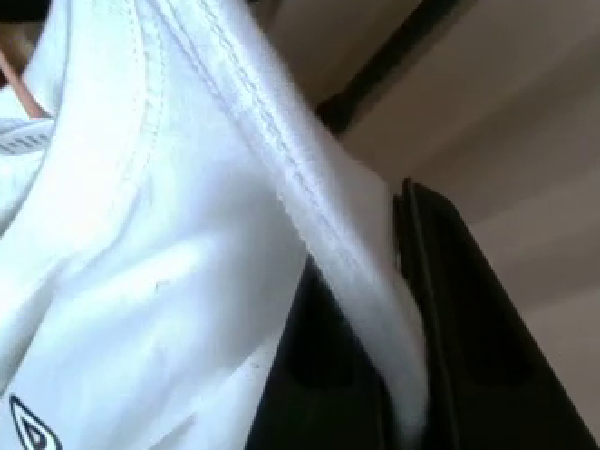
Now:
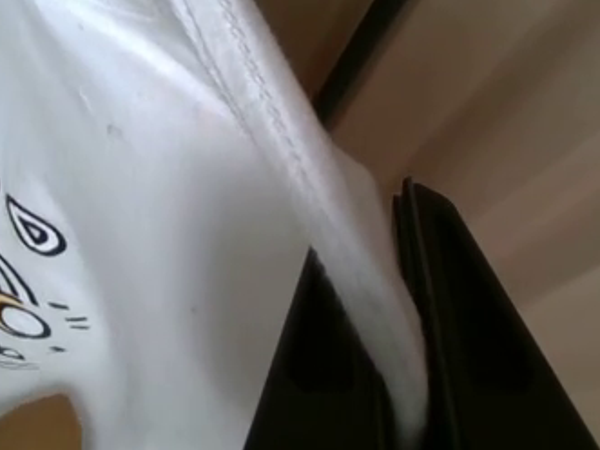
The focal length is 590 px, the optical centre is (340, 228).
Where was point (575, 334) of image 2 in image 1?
[570, 351]
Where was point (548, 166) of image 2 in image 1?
[579, 177]
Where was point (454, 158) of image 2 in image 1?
[486, 153]
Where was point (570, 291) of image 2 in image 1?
[574, 307]
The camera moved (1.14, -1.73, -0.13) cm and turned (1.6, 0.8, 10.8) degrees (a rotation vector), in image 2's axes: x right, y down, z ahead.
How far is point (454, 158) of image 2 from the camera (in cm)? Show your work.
In image 1: (486, 153)
Lens distortion: small
With the camera's turn undone = (486, 153) rotated by (-1.6, -0.8, -10.8) degrees = (462, 145)
Parallax in y = 145 - 158 = -13 px
Pixels from centre = 145 - 228 = -83 px
Depth = (focal length * move down - pixels from centre * move ahead) / parallax = (590 * (-1.73) - (-83) * (-0.13)) / (-13) = (-1020.7 - 10.79) / (-13) = -1031.49 / (-13) = 79.3 cm
